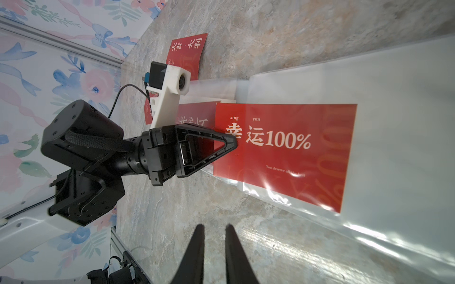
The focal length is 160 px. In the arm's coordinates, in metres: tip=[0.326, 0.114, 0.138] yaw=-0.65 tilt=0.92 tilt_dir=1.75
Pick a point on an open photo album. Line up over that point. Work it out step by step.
Open photo album: at (394, 110)
Spot straight below the gripper: (290, 199)
Error right in the picture ~ 0.085 m
Error up in the picture ~ 0.078 m
Picture right, in the arm's axes = (cos(yaw), sin(yaw)) = (cos(-0.65), sin(-0.65)) = (0.796, -0.605)
Picture up, in the arm's axes = (-sin(yaw), cos(yaw)) = (0.605, 0.796)
Move = error right * picture right + error up * picture up = 0.085 * (0.796, -0.605) + 0.078 * (0.605, 0.796) = (0.115, 0.011) m
Target = tip + move = (0.326, 0.114) + (0.115, 0.011) = (0.441, 0.125) m
Length of the move = sqrt(0.115**2 + 0.011**2) = 0.116 m
Lined up already (within 0.02 m)? 0.116 >= 0.02, so no
